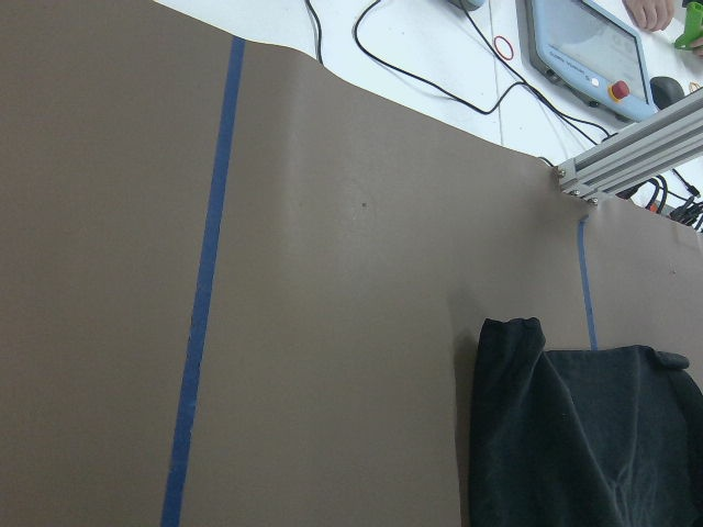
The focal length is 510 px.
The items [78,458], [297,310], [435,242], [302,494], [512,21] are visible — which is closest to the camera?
[78,458]

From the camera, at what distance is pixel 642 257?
616 millimetres

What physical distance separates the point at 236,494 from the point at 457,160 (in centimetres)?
34.9

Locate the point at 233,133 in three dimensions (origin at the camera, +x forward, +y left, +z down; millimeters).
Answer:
(377, 88, -98)

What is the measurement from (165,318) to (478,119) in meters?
0.542

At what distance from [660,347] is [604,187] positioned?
20.0cm

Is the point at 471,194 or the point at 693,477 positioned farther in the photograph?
the point at 693,477

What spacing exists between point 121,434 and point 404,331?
21.4 centimetres

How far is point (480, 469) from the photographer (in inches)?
15.54

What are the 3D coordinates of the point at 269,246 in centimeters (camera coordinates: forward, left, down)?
(36.6, 5.9, -1.4)

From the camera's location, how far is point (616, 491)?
442mm

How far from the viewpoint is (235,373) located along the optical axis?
32.7 centimetres

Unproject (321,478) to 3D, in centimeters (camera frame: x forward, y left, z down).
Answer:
(33.6, 2.0, 13.9)

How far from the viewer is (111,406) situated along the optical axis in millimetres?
287

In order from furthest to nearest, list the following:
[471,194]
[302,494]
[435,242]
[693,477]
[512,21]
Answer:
1. [512,21]
2. [693,477]
3. [471,194]
4. [435,242]
5. [302,494]

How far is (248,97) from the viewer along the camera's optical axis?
0.394 meters

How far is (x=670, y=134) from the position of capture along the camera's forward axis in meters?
0.464

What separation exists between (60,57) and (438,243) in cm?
31.4

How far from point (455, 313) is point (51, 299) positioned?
0.987 feet

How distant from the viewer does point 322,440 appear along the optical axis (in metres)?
0.344

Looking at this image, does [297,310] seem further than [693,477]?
No

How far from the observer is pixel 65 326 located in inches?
11.30

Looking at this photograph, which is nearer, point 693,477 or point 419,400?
point 419,400
